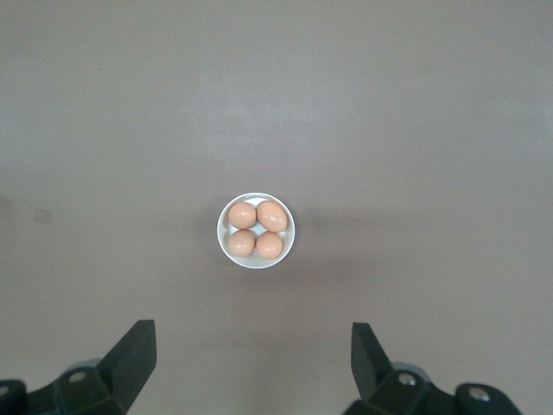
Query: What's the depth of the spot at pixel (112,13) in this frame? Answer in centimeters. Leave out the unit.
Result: 51.0
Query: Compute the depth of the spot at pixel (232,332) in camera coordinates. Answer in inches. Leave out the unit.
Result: 23.1
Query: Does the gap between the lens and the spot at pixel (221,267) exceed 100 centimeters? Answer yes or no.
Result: no
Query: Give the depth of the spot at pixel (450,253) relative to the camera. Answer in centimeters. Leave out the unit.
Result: 56.5
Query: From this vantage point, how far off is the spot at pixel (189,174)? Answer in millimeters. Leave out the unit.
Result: 545
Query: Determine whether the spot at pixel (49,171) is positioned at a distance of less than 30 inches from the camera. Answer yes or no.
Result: yes
